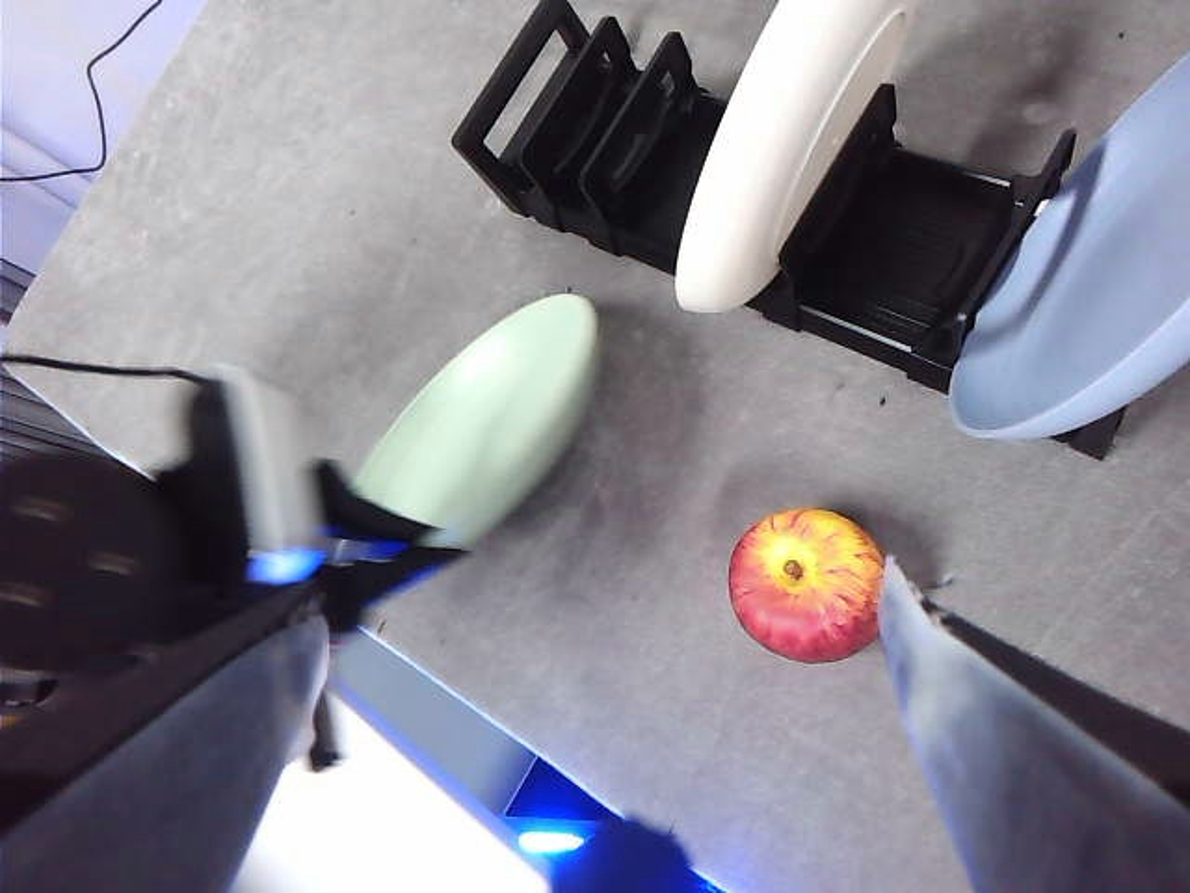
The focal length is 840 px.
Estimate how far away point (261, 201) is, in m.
0.701
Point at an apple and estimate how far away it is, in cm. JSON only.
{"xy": [807, 568], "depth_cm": 37.7}
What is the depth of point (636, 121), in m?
0.506
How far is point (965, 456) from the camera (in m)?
0.424
